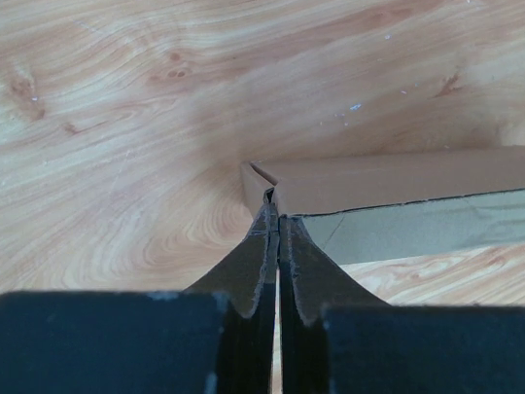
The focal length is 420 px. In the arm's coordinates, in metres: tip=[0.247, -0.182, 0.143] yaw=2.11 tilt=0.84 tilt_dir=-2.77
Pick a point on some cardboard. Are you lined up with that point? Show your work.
Cardboard: at (404, 204)
Going straight down, the gripper lands at: (244, 178)
Offset right in the picture ≈ 0.048 m
Offset up in the picture ≈ 0.003 m
Picture right, in the arm's axes = (cos(yaw), sin(yaw)) = (cos(2.11), sin(2.11)) = (-0.513, 0.858)
Picture up, in the arm's axes = (-sin(yaw), cos(yaw)) = (-0.858, -0.513)
Move = offset right · picture right + offset up · picture up = 0.048 · (-0.513, 0.858) + 0.003 · (-0.858, -0.513) = (-0.027, 0.040) m
New position = tip + move = (0.247, -0.182) + (-0.027, 0.040) = (0.220, -0.142) m
Length of the move = √((-0.027)² + 0.040²) = 0.048 m
Lined up (within 0.02 m)? 0.048 ≥ 0.02, so no
